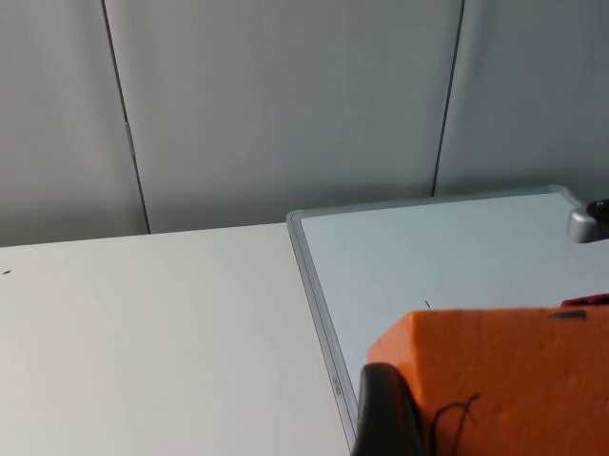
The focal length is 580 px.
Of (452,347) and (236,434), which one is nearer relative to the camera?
(452,347)

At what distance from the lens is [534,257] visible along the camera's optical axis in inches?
27.21

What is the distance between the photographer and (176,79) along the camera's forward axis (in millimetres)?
692

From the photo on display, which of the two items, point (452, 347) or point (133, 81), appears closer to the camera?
point (452, 347)

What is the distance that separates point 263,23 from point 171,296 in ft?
1.068

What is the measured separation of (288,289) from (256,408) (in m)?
0.167

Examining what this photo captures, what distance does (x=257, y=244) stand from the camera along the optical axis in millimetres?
733

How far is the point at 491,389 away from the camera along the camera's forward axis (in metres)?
0.102

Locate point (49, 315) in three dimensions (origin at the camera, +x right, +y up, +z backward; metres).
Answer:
(-0.276, -0.083, -0.631)

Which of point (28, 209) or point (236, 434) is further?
point (28, 209)

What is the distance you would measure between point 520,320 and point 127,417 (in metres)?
0.481

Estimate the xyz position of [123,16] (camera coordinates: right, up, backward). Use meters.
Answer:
(-0.200, 0.242, -0.641)

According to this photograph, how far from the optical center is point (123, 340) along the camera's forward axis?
1.966 feet

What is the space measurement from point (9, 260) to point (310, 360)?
398mm

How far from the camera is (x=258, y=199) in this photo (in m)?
0.810

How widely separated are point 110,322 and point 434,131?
0.468 m

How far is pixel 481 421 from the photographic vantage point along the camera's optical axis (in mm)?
100

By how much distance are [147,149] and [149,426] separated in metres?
0.367

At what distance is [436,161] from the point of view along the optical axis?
31.72 inches

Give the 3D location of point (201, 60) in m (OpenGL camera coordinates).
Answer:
(-0.124, 0.208, -0.681)

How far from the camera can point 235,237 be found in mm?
747

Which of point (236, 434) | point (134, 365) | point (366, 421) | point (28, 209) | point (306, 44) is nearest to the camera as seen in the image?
point (366, 421)

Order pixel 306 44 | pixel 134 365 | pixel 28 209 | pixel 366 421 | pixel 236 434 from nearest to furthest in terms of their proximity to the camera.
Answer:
1. pixel 366 421
2. pixel 236 434
3. pixel 134 365
4. pixel 306 44
5. pixel 28 209
